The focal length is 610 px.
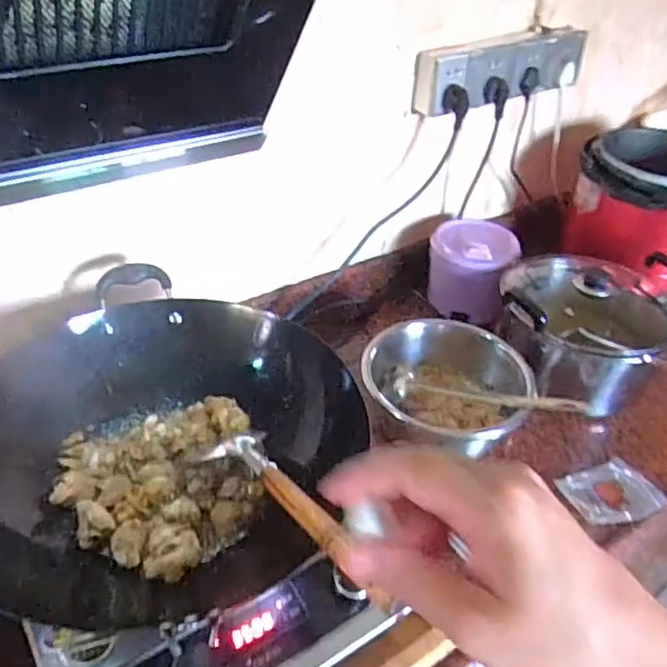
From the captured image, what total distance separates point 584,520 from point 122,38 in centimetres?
77.5

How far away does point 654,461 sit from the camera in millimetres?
886

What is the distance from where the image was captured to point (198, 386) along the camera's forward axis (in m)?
0.770

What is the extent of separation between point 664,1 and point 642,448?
924 mm

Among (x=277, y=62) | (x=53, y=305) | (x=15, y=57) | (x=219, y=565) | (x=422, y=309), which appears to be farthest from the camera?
(x=422, y=309)

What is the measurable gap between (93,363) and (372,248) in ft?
1.801

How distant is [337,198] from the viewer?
1.042 m

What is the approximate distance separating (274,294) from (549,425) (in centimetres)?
47.9

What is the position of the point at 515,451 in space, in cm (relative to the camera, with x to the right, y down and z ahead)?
(26.8, 17.4, 90.3)

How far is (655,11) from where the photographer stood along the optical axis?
4.019 ft

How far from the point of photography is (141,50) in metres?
0.584

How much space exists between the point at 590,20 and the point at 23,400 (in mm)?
1137

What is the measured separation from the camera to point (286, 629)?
57.1 centimetres

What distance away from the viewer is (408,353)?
902 millimetres

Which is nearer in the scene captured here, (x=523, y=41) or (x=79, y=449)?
(x=79, y=449)

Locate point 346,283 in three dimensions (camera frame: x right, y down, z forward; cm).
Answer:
(2.5, -9.2, 112.1)

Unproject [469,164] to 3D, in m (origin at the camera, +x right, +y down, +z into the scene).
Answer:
(0.242, -0.301, 1.086)

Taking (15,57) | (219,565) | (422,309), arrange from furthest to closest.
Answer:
(422,309), (219,565), (15,57)

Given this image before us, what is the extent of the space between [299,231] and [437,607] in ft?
2.767

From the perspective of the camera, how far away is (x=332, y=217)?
103.4 centimetres

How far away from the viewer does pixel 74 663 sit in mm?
519

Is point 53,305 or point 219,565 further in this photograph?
point 53,305
